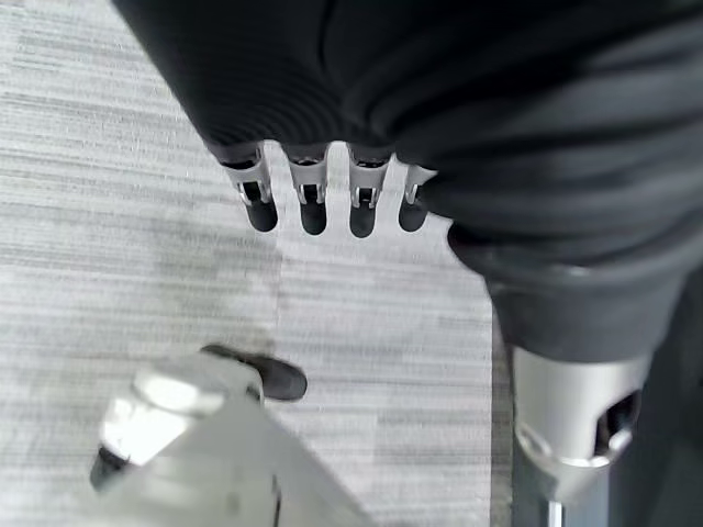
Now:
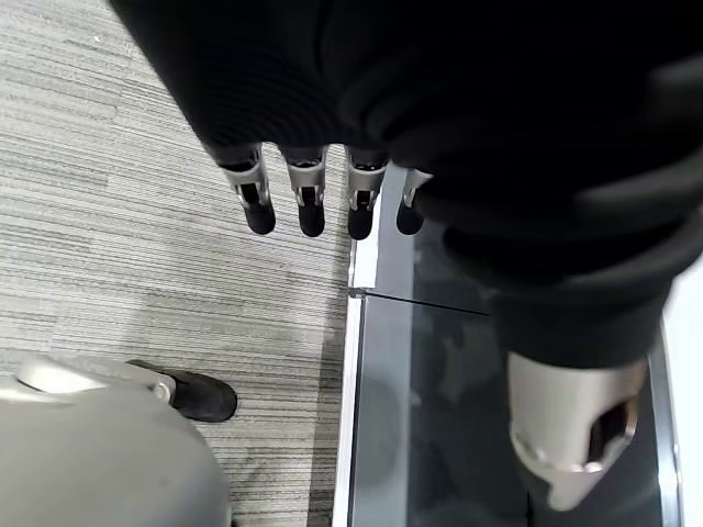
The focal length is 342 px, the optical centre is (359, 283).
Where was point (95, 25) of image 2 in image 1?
out of view
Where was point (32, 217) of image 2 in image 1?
hidden
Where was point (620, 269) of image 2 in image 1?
on the gripper
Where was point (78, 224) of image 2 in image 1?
hidden
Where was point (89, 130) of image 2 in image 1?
hidden
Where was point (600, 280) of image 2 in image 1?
on the gripper
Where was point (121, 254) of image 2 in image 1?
hidden
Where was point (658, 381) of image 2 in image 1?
out of view
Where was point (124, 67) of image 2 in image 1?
out of view
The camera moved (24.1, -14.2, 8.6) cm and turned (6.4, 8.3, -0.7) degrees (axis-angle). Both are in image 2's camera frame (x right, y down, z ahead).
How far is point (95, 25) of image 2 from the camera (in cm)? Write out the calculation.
In image 1: out of view, so can't triangulate
Depth by eye ≈ 64.0 cm
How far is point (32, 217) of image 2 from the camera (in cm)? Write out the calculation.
In image 1: hidden, so can't triangulate
Depth by eye ≈ 55.3 cm
